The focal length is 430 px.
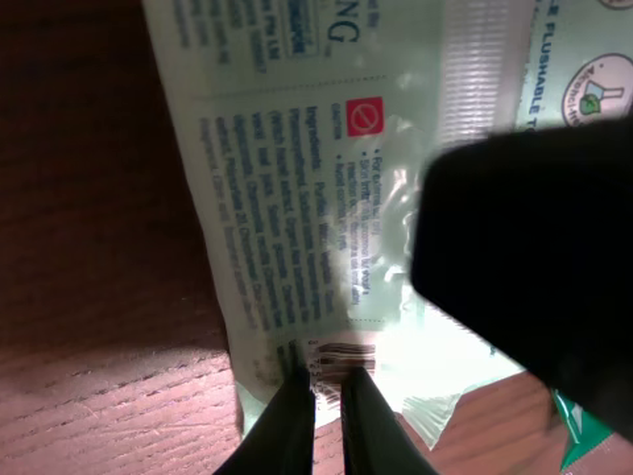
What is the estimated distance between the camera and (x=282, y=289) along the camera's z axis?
79 millimetres

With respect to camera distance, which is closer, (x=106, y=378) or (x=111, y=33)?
(x=111, y=33)

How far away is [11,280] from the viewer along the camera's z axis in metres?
0.07

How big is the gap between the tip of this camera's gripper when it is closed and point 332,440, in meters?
0.04

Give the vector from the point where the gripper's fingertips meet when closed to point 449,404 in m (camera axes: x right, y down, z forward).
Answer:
(0.037, 0.013, 0.025)

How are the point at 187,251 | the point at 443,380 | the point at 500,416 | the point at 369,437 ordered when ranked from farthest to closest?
the point at 500,416 > the point at 443,380 > the point at 187,251 > the point at 369,437

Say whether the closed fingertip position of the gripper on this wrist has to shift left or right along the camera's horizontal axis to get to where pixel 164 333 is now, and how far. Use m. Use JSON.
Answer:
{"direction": "left", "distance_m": 0.032}

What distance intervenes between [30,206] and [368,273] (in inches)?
2.33

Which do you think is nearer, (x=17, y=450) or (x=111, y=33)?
(x=111, y=33)

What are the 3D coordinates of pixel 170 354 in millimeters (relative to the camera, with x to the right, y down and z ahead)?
(-31, 25, 91)

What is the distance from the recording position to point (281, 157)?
0.07 metres

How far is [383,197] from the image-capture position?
0.07 meters

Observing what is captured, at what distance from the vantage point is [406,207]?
0.08 metres

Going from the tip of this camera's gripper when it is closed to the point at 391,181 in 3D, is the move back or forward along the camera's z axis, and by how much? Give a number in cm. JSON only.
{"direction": "back", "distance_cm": 2.1}

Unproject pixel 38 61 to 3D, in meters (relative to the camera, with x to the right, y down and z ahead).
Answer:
(-0.041, -0.026, 0.063)

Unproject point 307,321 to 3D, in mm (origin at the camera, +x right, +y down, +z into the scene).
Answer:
(-2, 16, 84)

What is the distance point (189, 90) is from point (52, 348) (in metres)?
0.06

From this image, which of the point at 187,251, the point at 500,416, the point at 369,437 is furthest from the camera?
the point at 500,416

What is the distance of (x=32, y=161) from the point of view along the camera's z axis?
0.223 ft

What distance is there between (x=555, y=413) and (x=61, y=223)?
0.17 m

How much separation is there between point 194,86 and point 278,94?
12 millimetres

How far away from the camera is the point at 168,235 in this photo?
0.265 ft

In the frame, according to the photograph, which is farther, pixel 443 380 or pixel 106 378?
pixel 443 380

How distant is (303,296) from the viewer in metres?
0.08

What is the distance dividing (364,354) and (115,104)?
66 mm

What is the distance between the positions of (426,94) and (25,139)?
63mm

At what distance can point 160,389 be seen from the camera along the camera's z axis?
3.71 inches
